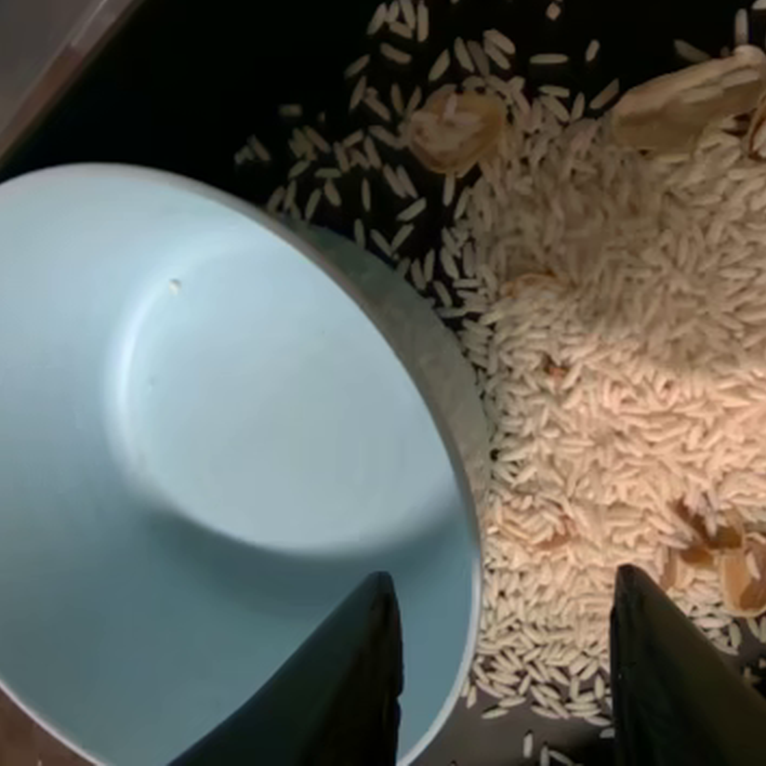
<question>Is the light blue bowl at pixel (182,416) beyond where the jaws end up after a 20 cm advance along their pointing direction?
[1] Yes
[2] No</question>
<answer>2</answer>
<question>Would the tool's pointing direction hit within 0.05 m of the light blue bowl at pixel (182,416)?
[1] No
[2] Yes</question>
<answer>1</answer>
